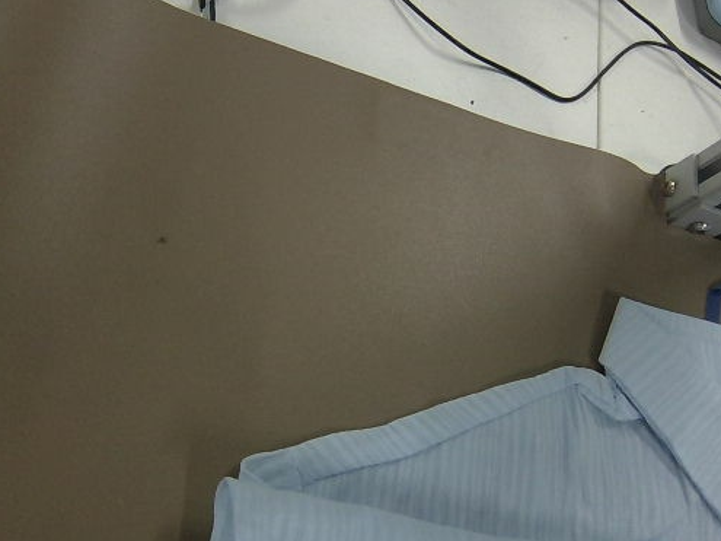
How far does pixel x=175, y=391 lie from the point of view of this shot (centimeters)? 25.6
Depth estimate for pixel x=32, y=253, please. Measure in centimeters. 25.6
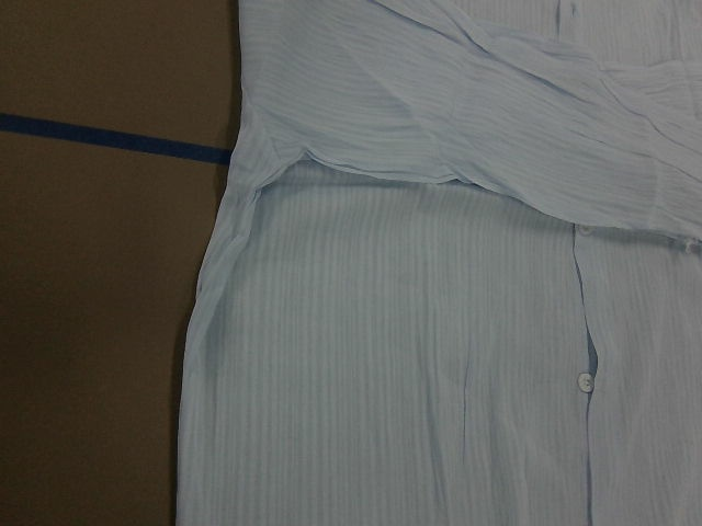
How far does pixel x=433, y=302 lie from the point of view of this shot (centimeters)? 31.9
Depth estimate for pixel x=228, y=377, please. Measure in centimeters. 27.5
